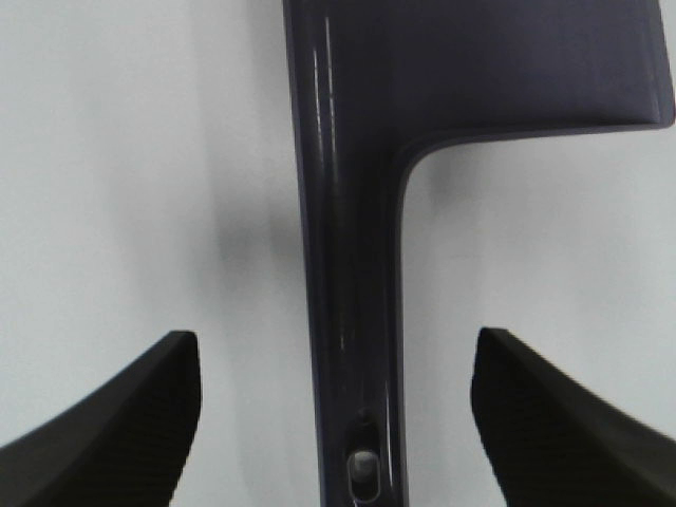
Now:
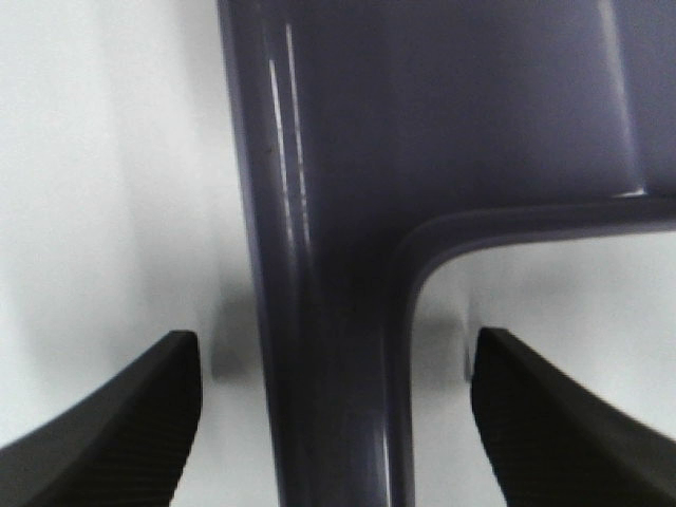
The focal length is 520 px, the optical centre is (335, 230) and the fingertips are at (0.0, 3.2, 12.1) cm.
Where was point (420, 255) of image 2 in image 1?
[410, 153]
